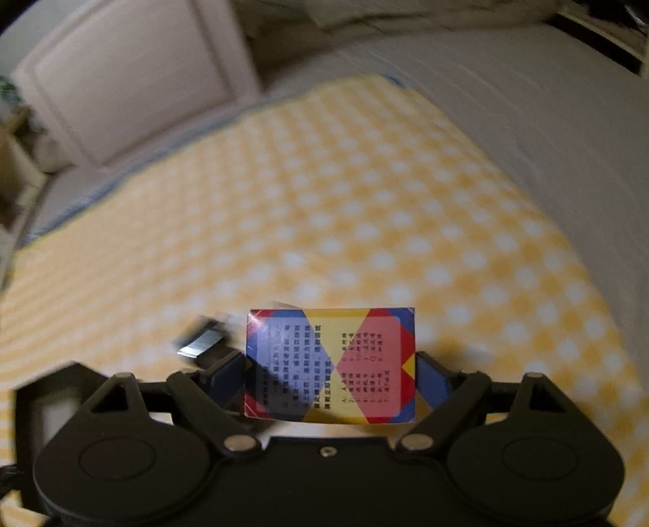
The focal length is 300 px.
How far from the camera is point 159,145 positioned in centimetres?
58.4

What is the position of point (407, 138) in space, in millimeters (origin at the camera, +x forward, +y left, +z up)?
(372, -103, 194)

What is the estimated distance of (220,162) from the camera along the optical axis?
0.427 metres

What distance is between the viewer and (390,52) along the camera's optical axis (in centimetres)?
56.4

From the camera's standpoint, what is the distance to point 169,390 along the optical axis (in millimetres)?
76

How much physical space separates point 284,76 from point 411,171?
49.5cm

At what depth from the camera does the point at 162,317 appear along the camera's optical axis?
313 mm

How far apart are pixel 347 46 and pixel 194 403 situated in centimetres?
85.8

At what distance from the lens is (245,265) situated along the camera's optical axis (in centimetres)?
32.2

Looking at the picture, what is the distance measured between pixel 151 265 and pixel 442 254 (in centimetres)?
36.2

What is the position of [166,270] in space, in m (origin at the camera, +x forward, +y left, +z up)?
(0.349, 0.214, 0.014)

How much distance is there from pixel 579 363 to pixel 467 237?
168 millimetres

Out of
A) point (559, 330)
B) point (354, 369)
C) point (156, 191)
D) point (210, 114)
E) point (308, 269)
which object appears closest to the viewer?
point (354, 369)

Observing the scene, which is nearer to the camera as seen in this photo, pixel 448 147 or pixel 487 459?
pixel 487 459

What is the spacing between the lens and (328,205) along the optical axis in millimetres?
339

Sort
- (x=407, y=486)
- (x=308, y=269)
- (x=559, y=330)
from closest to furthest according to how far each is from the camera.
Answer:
(x=407, y=486), (x=559, y=330), (x=308, y=269)

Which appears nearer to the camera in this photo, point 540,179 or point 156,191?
point 540,179

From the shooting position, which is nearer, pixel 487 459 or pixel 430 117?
pixel 487 459

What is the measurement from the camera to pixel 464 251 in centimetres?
27.2

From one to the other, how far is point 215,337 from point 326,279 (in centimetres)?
12.0

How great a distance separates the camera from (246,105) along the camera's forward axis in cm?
57.8

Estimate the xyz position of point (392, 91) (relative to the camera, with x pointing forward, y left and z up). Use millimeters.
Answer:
(435, -102, 322)

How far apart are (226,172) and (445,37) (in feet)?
2.299
